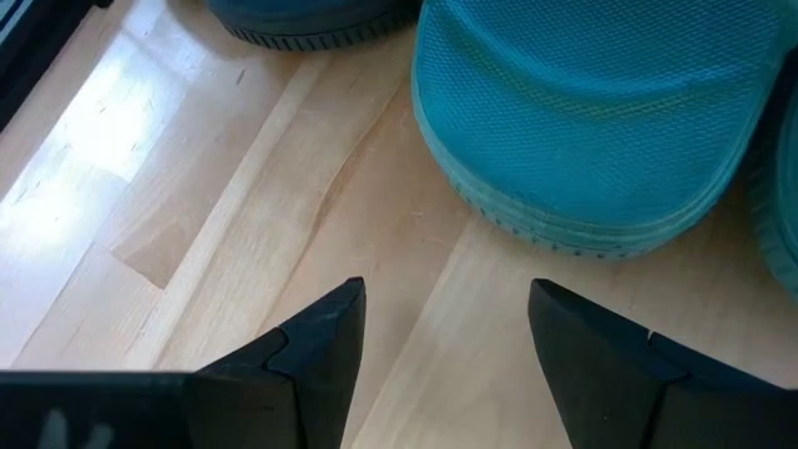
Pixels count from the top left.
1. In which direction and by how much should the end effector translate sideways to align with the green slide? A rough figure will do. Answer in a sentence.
I'd say 0.04 m to the right.
